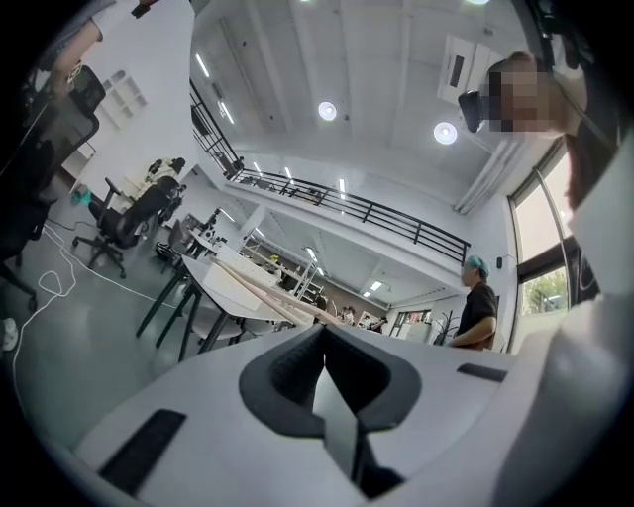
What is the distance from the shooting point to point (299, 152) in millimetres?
5002

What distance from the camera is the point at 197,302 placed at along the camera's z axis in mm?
687

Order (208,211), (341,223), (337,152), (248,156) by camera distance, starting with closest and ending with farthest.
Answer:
(341,223)
(337,152)
(208,211)
(248,156)

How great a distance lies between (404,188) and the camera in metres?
3.915

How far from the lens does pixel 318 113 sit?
3821 millimetres

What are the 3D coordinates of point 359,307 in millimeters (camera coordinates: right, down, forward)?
(1848, 2573, 6614)

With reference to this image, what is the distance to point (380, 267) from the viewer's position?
411.4 centimetres

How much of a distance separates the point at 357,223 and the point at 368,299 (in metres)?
4.772

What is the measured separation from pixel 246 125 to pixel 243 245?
223.82 inches

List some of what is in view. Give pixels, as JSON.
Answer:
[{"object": "hanger", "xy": [263, 290]}]

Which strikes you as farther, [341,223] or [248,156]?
[248,156]

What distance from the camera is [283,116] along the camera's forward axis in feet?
14.056

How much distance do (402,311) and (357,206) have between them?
16.304 feet

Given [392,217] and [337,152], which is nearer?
[392,217]

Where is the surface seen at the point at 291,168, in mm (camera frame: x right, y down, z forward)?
(-1294, -3926, 6434)

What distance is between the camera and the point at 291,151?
513.4cm

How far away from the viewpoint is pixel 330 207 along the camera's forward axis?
3.754 m

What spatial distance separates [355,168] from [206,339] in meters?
5.108
